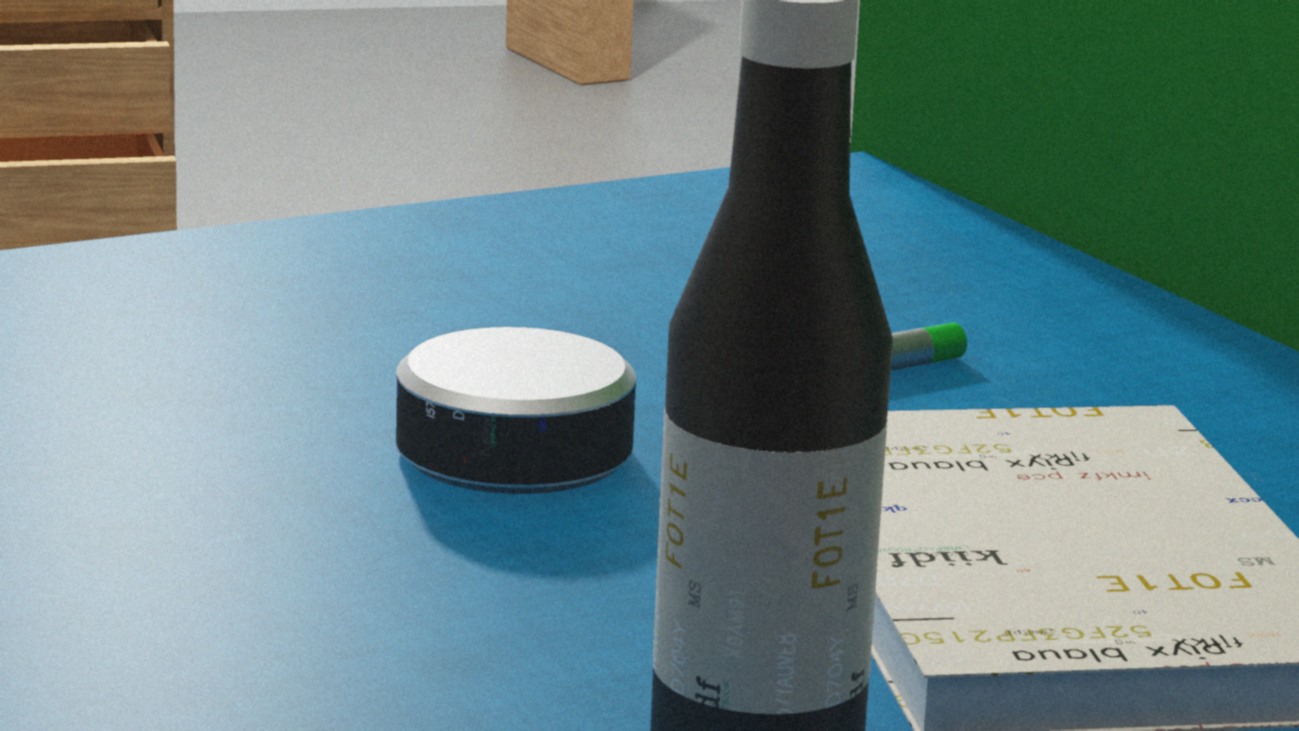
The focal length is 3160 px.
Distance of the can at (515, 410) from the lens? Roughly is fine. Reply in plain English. Looking through the camera, the can at (515, 410) is about 1083mm away.
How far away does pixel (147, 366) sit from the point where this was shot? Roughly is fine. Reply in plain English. The z-distance from the camera to pixel (147, 366) is 1204mm.
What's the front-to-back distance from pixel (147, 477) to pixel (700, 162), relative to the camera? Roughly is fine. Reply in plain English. Along the viewing axis, pixel (700, 162) lies beyond pixel (147, 477) by 2770mm.
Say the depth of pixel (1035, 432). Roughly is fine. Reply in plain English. The camera sees pixel (1035, 432) at a depth of 1114mm.
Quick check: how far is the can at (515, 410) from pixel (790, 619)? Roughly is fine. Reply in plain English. Between the can at (515, 410) and pixel (790, 619), the distance is 265mm.
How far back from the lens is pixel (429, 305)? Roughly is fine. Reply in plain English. Along the camera's viewing axis, pixel (429, 305) is 1288mm out.
